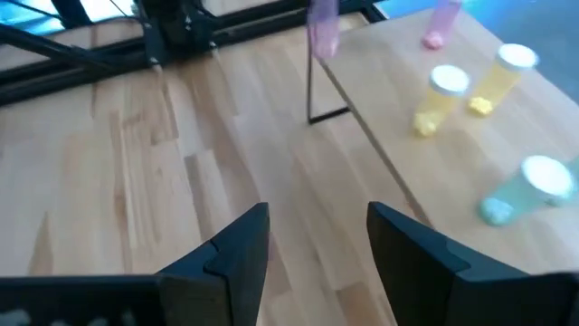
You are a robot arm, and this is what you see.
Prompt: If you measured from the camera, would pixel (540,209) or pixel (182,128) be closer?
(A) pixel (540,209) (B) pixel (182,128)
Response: A

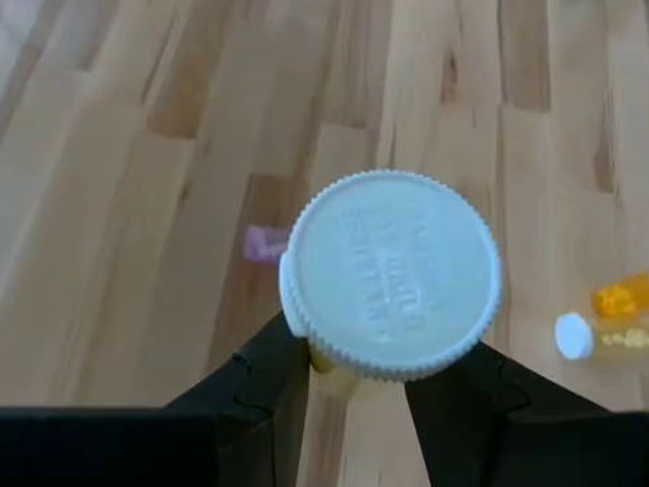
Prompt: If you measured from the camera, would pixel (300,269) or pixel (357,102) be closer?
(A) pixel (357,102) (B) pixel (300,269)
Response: B

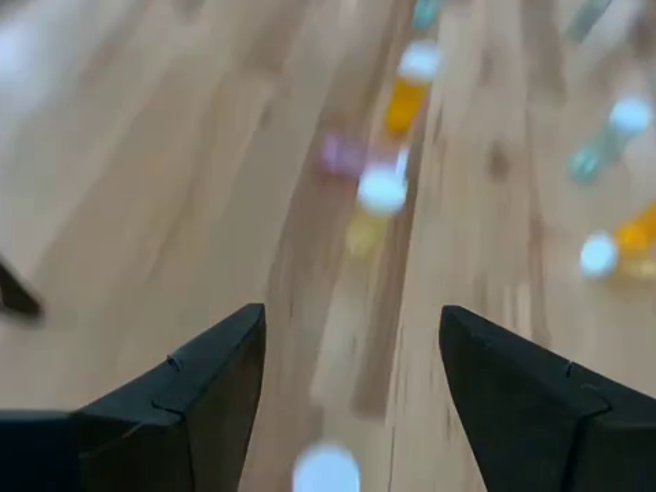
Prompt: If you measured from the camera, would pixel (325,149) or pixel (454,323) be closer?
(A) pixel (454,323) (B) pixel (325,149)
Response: A

